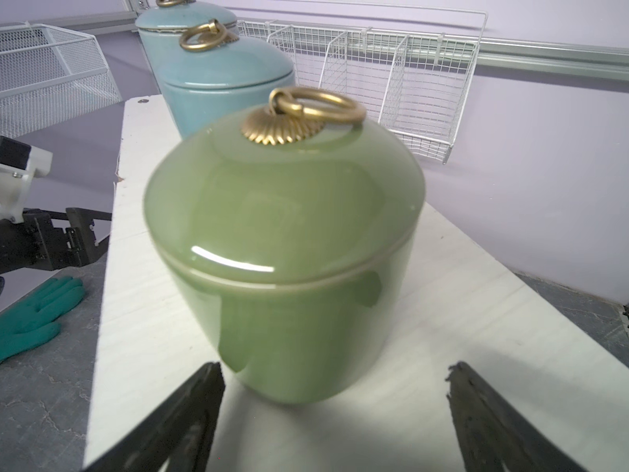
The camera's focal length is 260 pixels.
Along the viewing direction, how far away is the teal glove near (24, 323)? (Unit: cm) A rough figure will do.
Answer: About 52 centimeters.
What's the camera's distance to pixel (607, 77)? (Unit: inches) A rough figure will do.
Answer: Depth: 13 inches.
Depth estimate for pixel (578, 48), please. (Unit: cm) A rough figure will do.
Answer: Pixel (578, 48) sits about 33 centimeters away.
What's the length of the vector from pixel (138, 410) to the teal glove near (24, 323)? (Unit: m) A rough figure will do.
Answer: Around 0.62 meters.
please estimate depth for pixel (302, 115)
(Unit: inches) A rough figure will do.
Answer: Approximately 3 inches.
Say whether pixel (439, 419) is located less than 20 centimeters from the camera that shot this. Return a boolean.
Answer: true
